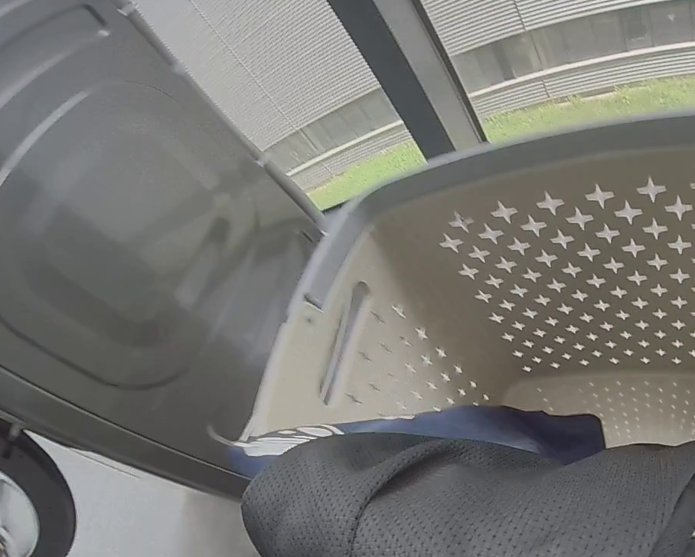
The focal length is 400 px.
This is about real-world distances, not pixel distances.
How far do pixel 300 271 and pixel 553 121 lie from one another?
0.597 meters

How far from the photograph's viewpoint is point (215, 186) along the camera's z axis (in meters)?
0.484

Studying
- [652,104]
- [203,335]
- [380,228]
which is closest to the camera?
[380,228]

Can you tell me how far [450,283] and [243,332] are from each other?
24.2 cm

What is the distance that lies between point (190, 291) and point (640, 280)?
44.9 cm

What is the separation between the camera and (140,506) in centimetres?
102.5

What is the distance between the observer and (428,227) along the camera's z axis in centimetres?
36.0

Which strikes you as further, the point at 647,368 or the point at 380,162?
the point at 380,162

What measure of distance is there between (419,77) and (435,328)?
45.2cm

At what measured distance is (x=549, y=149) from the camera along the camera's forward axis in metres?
0.264

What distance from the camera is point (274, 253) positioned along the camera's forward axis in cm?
53.3

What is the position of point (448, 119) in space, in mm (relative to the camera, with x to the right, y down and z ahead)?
(166, -295, 713)

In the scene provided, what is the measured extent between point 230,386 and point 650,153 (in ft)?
1.478

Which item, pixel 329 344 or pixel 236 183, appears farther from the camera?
pixel 236 183

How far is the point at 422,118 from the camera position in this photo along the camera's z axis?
27.37 inches

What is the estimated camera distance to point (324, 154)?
1022 millimetres

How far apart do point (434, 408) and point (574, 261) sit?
0.682ft

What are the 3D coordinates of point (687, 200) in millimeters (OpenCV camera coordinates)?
(240, -75, 228)

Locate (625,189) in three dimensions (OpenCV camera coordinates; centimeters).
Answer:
(19.7, -7.8, 25.2)

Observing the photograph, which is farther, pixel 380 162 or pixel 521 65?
pixel 380 162

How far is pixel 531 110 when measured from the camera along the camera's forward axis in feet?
2.476

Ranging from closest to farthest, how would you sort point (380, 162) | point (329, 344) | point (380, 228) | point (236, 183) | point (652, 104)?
point (329, 344), point (380, 228), point (236, 183), point (652, 104), point (380, 162)

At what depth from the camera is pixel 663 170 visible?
0.226 metres
